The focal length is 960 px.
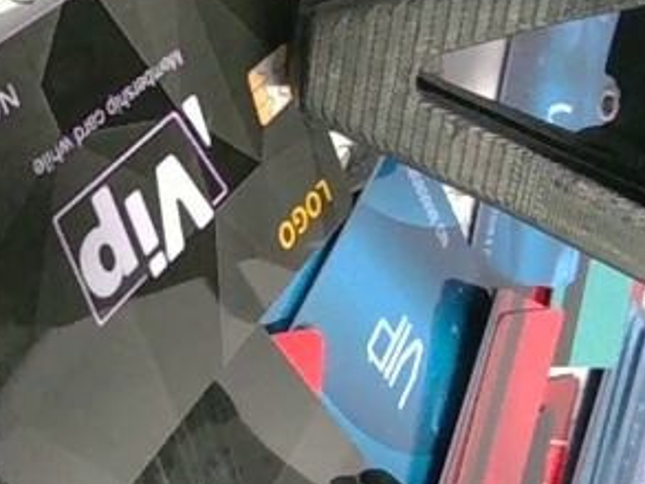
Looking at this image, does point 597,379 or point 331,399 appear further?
point 597,379

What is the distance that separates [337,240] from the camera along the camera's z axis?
0.16 meters

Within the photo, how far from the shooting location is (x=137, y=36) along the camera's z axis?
0.363 feet

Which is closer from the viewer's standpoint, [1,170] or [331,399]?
[1,170]

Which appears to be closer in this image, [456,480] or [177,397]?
[177,397]

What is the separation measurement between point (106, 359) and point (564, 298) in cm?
16.8

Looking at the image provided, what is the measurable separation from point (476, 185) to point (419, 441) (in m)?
0.07

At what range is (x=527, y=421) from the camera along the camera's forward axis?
0.24 m

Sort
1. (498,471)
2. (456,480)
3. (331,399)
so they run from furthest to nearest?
(498,471) > (456,480) > (331,399)

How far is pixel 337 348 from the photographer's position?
0.16 meters

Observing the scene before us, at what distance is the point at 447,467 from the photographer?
202mm

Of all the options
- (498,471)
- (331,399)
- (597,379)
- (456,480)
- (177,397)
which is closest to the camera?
(177,397)

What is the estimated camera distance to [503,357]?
21.2 cm

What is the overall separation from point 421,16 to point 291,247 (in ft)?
0.12

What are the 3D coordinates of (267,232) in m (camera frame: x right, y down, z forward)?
(-0.008, -0.001, 0.134)

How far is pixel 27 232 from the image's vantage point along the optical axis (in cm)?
9.9

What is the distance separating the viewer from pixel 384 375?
0.18 m

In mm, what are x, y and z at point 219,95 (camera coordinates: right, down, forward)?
(-14, -19, 124)

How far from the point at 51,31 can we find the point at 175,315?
0.128 ft

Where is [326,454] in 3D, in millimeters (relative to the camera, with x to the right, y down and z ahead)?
(0, 33, 157)

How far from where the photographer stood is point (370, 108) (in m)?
0.13

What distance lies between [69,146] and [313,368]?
0.214 feet

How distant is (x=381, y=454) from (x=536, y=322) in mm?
64
